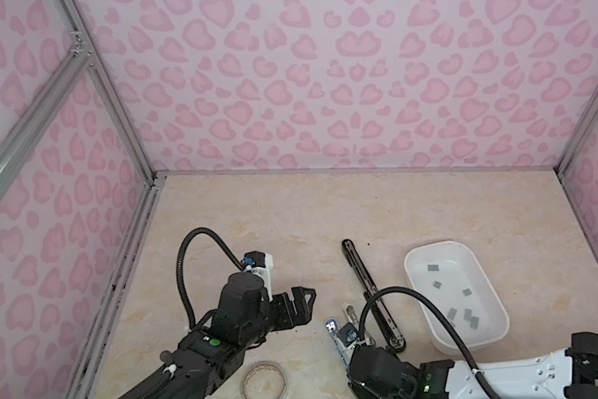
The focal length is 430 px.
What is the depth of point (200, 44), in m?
0.978
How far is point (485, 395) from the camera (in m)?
0.544
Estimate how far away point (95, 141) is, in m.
1.028
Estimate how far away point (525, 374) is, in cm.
51.3
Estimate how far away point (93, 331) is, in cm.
98.8
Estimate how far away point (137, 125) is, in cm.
114.9
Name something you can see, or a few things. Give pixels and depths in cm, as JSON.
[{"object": "black stapler", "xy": [348, 247], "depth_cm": 103.9}, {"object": "clear tape roll", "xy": [263, 385], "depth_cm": 86.0}]
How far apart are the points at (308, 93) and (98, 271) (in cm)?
66.6
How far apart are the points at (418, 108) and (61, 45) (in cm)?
81.3
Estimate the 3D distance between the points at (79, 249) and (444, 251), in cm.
82.2
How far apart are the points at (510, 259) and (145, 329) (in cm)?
85.4
